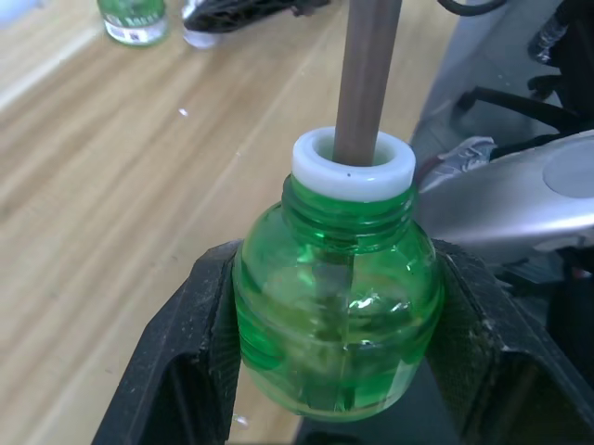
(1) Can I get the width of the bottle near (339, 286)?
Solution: 4.1 cm
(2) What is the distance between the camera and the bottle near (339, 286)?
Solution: 6.4 cm
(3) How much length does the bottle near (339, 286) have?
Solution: 5.9 cm
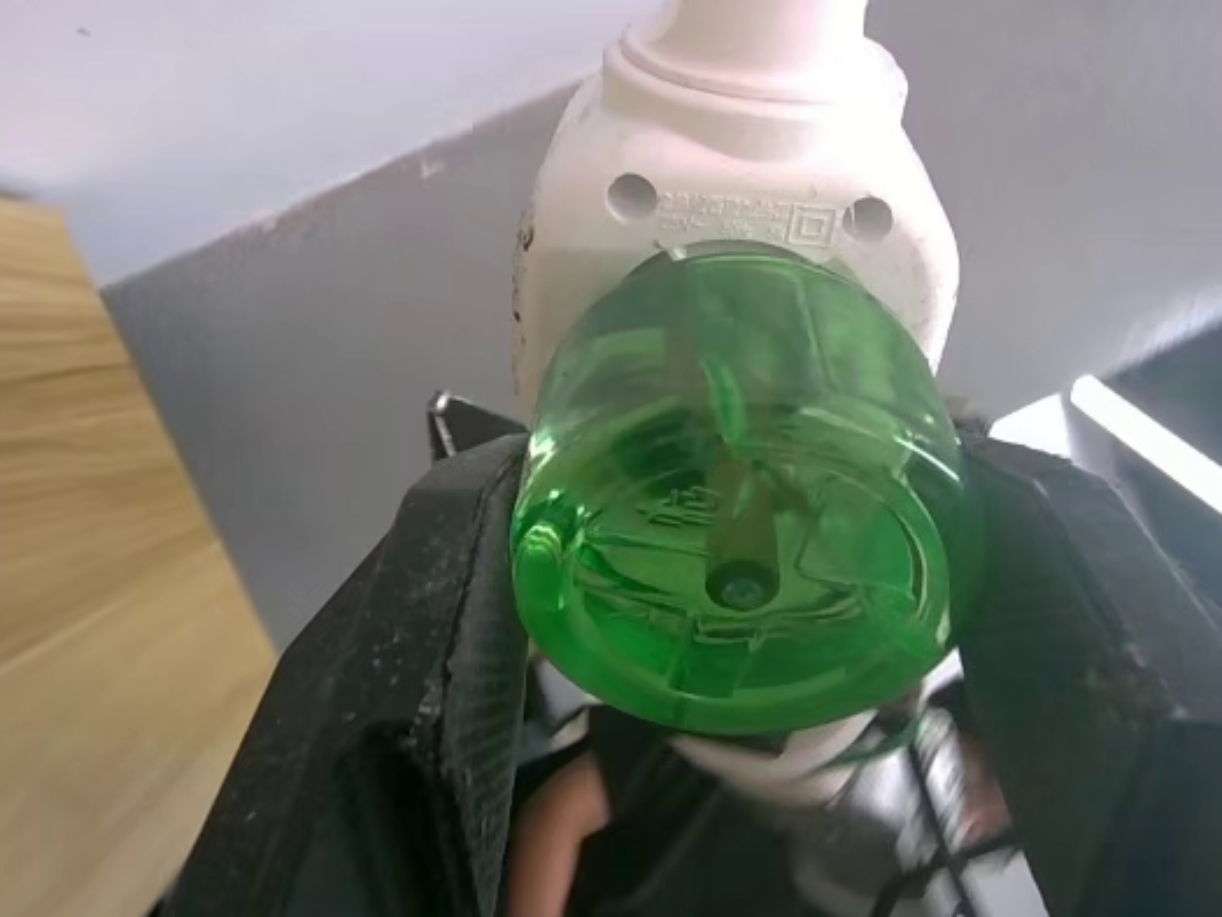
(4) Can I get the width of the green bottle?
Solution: 3.7 cm
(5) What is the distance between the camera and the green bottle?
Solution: 7.7 cm
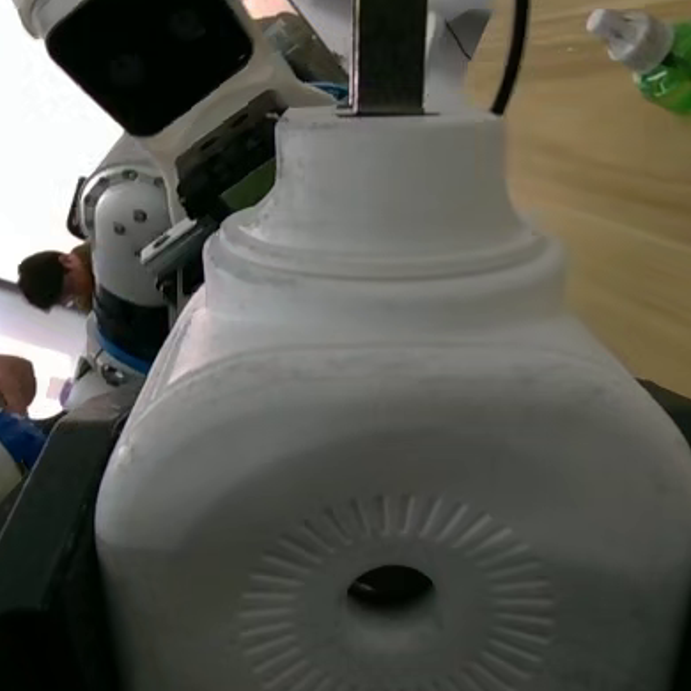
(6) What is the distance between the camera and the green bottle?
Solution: 36.3 cm
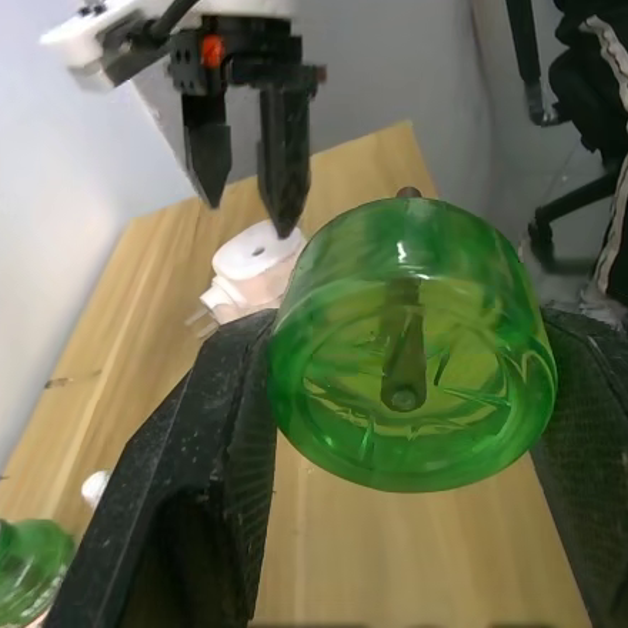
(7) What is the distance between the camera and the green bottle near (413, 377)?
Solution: 7.9 cm
